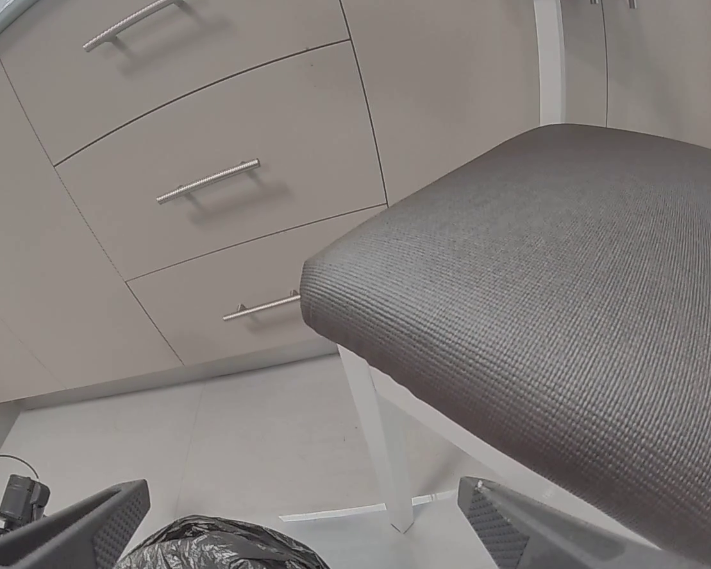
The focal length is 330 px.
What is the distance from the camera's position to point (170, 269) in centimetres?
48.6

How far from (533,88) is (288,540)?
0.62 m

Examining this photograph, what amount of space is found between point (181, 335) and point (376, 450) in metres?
0.46

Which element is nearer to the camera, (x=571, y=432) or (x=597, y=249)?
(x=571, y=432)

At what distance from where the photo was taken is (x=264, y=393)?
663 millimetres

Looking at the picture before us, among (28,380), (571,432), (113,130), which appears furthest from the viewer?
(28,380)

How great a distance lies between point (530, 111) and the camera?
1.411ft

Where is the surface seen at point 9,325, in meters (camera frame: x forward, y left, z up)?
(0.477, 0.744, -0.070)

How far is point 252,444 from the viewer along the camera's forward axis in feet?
1.85

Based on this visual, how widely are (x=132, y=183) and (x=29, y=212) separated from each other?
8.18 inches

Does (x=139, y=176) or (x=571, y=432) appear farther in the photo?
(x=139, y=176)

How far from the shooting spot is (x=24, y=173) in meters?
0.34

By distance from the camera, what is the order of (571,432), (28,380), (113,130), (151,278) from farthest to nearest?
1. (28,380)
2. (151,278)
3. (113,130)
4. (571,432)

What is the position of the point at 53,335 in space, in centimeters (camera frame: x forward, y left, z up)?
(51.4, 63.1, -9.5)

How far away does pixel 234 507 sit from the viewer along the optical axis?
0.46 m

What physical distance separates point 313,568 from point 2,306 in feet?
2.51

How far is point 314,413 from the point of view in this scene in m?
0.60

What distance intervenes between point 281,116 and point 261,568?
1.573 ft

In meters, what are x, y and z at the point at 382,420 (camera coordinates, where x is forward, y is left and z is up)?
(0.228, -0.021, -0.096)

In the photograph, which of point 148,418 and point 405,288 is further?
point 148,418

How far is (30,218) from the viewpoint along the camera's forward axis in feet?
1.25

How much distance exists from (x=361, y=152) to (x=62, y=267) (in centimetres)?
53.2

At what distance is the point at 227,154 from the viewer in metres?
0.41
